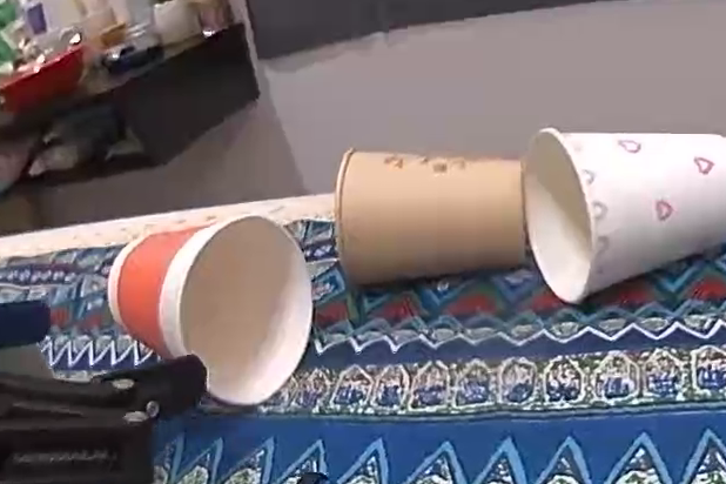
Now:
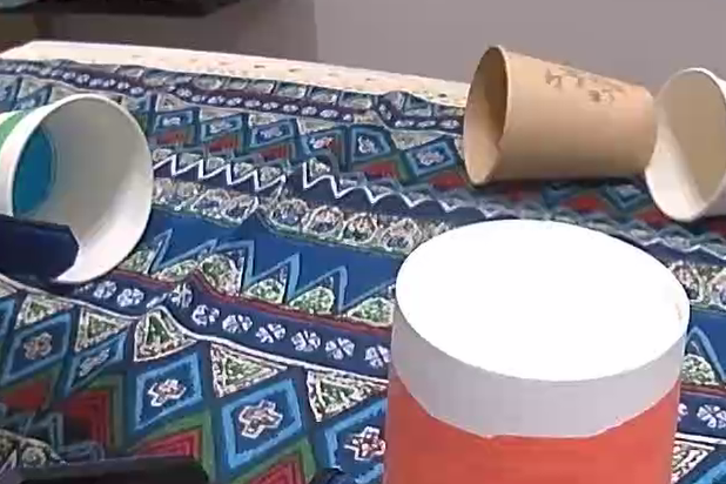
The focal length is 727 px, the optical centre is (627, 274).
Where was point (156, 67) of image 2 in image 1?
[92, 245]
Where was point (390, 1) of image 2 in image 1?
[351, 97]
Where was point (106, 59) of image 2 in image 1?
[49, 246]
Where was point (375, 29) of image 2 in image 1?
[344, 128]
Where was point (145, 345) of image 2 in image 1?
out of view
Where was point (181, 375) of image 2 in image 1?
out of view
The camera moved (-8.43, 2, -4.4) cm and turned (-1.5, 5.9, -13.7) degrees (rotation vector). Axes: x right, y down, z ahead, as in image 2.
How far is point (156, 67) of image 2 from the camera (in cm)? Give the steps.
In image 1: (92, 245)
Lens distortion: too large to triangulate
Depth by eye ~ 44.7 cm
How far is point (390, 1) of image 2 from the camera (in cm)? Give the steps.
In image 1: (351, 97)
Lens distortion: too large to triangulate
Depth by eye ~ 106.1 cm
